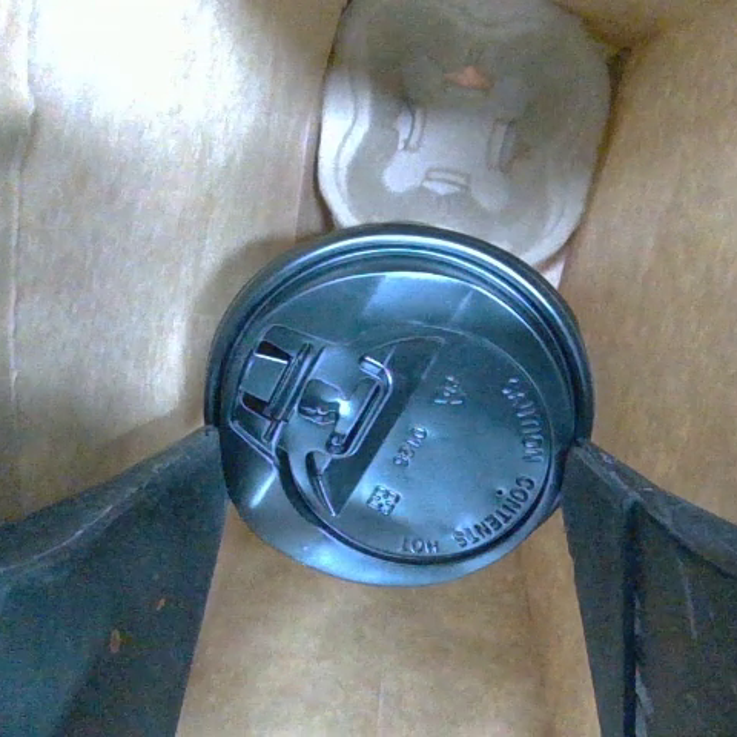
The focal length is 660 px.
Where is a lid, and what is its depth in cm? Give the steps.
Location: (396, 392)
Opposite edges: (349, 231), (453, 578)
Apparent span = √((453 - 349)² + (578 - 231)²) = 362 px
True span ≈ 8.1 cm
Distance from the camera = focal length × true span / apparent span = 660 × 8.1 / 362 = 14.8 cm
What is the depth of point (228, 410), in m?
0.139
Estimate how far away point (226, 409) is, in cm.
13.9
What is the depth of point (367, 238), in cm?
13.9
